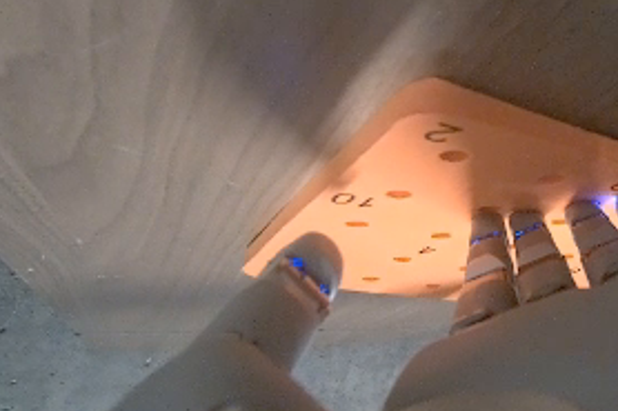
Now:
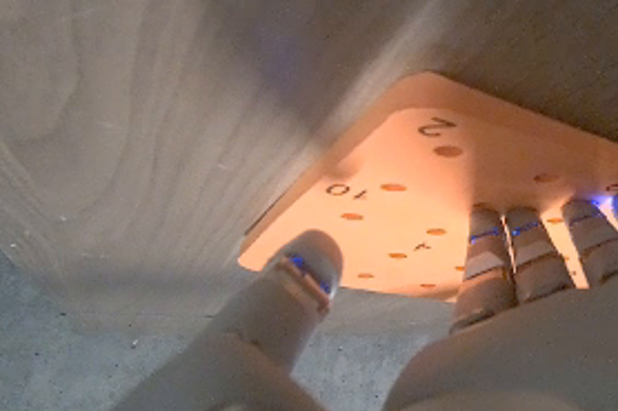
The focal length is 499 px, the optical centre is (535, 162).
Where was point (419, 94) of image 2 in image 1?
[424, 100]
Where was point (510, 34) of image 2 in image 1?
[511, 46]
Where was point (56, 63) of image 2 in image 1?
[75, 92]
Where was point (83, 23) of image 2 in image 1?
[100, 53]
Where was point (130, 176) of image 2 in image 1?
[145, 197]
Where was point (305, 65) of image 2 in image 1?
[314, 84]
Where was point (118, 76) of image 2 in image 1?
[134, 102]
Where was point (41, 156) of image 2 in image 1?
[59, 182]
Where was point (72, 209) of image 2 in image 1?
[89, 232]
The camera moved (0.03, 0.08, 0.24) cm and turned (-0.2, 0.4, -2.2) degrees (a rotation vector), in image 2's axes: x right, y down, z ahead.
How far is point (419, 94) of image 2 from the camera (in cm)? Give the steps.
Same point in image 1: (424, 100)
Lens distortion: small
Corrected for the turn = (424, 100) rotated by (0.2, -0.4, 2.2) degrees = (423, 94)
Parallax in x = 423 − 419 = 4 px, too small to triangulate
Estimated depth ≈ 8.8 cm
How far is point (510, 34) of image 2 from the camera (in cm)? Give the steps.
Same point in image 1: (511, 46)
Lens distortion: small, but non-square pixels can throw off triangulation
Estimated depth ≈ 8.1 cm
